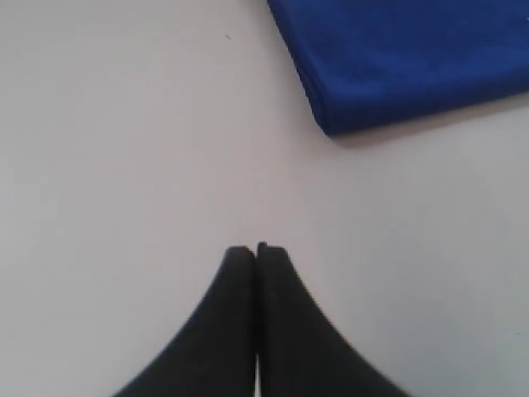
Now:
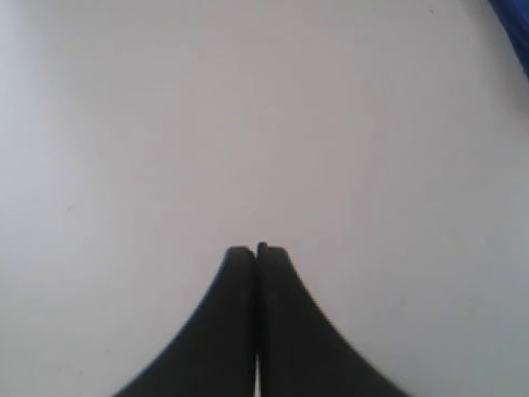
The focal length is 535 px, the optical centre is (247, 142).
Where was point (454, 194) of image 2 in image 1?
[261, 234]
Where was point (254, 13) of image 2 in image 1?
[66, 65]
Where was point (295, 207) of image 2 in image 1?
[137, 281]
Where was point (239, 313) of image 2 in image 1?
on the gripper
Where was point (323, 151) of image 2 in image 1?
[153, 215]
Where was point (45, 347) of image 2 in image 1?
out of view
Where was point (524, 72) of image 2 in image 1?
[307, 94]
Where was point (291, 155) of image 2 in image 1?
[127, 227]
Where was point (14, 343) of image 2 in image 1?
out of view
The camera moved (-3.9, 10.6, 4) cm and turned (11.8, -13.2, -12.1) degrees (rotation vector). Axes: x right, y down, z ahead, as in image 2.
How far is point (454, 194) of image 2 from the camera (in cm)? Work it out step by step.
Same point in image 1: (261, 234)
Lens distortion: small
Without the rotation = (261, 234) rotated by (-11.8, 13.2, 12.1) degrees = (357, 372)
Shift in y = 372 - 194 = 178 px
Pixels from centre = 372 - 142 = 230 px
Depth = (focal length * move down - pixels from centre * move ahead) / shift = (535 * 10.6 - 230 * 4) / 178 = (5671 - 920) / 178 = 4751 / 178 = 26.7 cm
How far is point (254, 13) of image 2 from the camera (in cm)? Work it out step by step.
Same point in image 1: (66, 65)
Lens distortion: small
Without the rotation = (66, 65) rotated by (-11.8, 13.2, 12.1) degrees = (204, 155)
Shift in y = 155 - 13 = 142 px
Pixels from centre = 155 - 142 = 13 px
Depth = (focal length * move down - pixels from centre * move ahead) / shift = (535 * 10.6 - 13 * 4) / 142 = (5671 - 52) / 142 = 5619 / 142 = 39.6 cm
